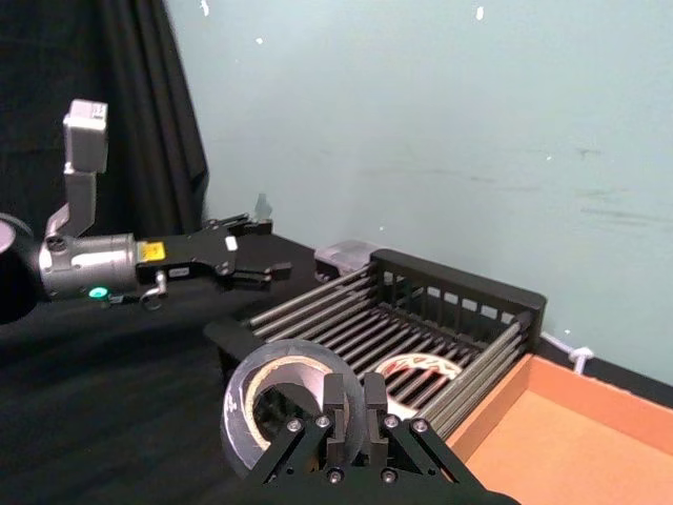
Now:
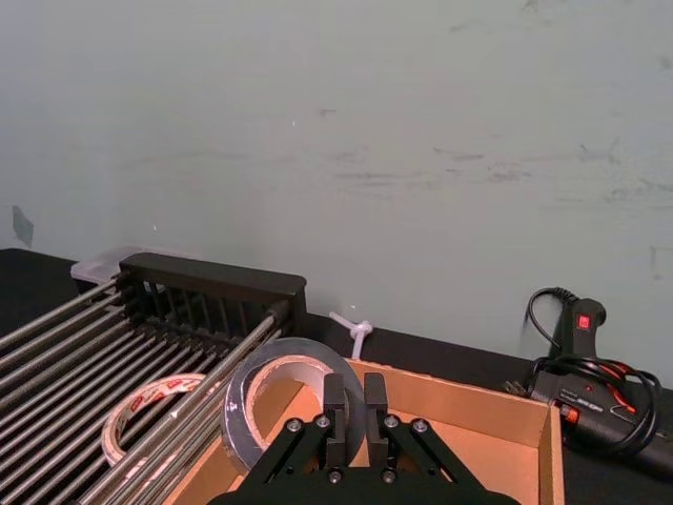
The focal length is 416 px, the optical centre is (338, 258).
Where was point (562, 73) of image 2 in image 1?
out of view
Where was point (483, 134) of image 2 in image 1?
out of view
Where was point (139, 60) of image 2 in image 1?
[409, 91]
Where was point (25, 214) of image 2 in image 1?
[269, 200]
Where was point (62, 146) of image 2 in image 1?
[318, 152]
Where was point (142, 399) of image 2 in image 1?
[394, 366]
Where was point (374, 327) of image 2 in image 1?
[594, 356]
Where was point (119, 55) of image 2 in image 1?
[392, 85]
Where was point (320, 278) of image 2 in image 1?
hidden
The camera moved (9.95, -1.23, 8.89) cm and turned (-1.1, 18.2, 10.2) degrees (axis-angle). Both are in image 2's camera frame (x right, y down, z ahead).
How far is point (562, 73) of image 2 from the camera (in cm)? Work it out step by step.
In image 1: out of view, so can't triangulate
Depth by eye ≈ 28.7 cm
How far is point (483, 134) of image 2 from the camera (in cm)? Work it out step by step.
In image 1: out of view, so can't triangulate
Depth by eye ≈ 32.6 cm
